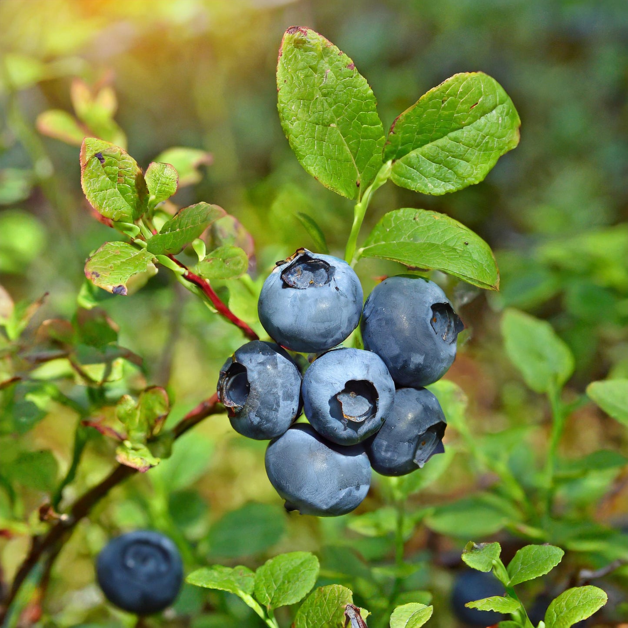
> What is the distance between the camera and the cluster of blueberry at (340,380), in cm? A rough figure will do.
8cm
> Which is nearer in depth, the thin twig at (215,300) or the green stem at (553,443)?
the thin twig
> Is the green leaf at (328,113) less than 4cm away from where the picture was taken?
no
